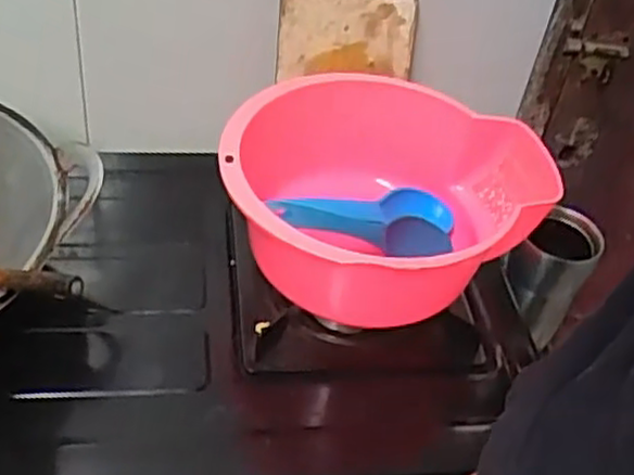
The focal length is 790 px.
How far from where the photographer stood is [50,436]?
0.577 m

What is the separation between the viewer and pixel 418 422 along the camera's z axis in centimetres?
63.7

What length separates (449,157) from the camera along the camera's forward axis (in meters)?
0.742

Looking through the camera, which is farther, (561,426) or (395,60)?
(395,60)

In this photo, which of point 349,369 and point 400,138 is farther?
point 400,138

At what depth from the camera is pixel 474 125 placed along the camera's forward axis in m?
0.714

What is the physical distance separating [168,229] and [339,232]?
0.200 m

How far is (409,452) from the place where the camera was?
0.614 metres

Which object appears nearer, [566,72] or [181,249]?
[181,249]

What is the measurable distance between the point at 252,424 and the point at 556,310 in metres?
0.377

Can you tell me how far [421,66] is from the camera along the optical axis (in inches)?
45.41

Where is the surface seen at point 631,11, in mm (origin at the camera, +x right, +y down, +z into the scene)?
(352, -254, 909)

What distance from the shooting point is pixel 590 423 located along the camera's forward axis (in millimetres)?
362

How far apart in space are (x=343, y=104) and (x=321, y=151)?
49 millimetres

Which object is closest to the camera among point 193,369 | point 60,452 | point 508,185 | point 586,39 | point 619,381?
point 619,381

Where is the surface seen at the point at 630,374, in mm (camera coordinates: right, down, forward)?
(133, 58, 345)

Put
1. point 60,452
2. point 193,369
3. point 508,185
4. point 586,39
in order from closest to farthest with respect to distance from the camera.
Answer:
point 60,452 < point 193,369 < point 508,185 < point 586,39

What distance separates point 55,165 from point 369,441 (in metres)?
0.336

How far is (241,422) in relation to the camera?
611 millimetres

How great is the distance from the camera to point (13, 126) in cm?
66.8

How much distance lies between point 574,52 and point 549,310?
0.322m

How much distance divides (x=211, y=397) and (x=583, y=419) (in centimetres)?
33.3

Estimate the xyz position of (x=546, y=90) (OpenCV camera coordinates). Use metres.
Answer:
(0.280, -0.180, 0.986)
